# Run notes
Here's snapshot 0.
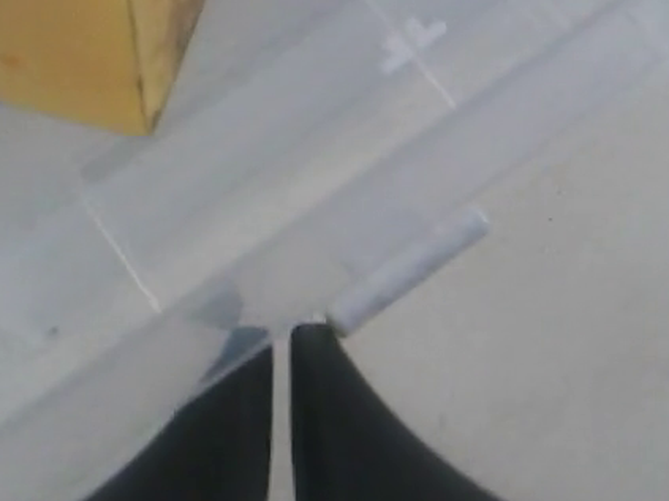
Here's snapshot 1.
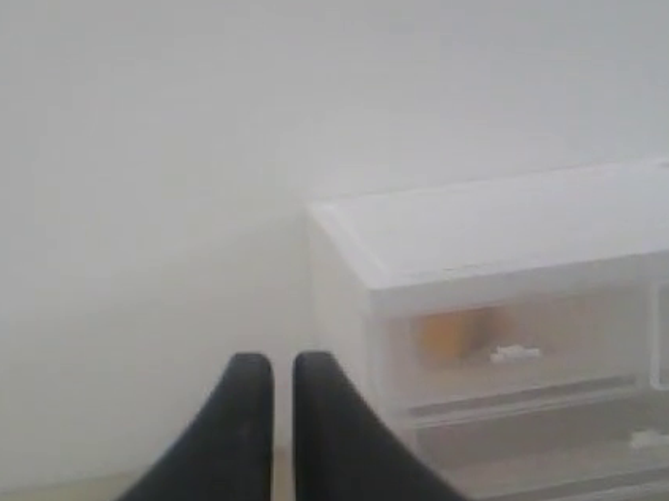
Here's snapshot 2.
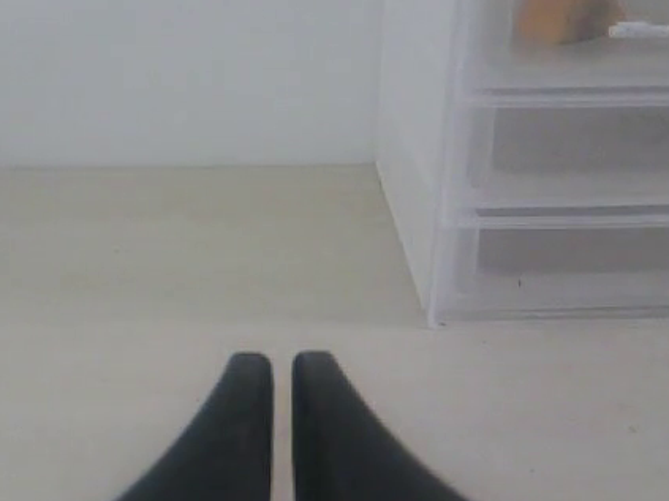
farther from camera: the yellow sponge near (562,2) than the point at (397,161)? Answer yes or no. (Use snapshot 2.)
no
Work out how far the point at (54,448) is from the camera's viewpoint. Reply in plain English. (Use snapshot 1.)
The distance from the camera to the point at (54,448) is 74.0 centimetres.
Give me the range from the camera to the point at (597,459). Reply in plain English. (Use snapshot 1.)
From where the picture was taken, the point at (597,459) is about 54.0 centimetres away.
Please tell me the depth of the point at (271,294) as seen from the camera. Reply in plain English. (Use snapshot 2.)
The camera sees the point at (271,294) at a depth of 52.2 centimetres.
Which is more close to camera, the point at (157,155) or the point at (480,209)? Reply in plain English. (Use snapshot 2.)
Weighing the point at (157,155) against the point at (480,209) for camera distance, the nearer is the point at (480,209).
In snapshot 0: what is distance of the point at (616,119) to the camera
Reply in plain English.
The distance between the lens and the point at (616,119) is 32.9 centimetres.
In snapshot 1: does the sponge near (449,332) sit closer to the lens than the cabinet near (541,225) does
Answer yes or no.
yes
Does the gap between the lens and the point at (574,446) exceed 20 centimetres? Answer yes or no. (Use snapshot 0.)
yes
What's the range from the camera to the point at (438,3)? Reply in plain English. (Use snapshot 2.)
From where the picture was taken, the point at (438,3) is about 44.4 centimetres away.
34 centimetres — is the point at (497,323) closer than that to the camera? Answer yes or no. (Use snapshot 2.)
no
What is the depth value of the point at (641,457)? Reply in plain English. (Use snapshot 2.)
The point at (641,457) sits 40.1 centimetres from the camera.
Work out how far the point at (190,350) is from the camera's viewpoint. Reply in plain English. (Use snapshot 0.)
In camera coordinates, the point at (190,350) has a depth of 30.3 centimetres.
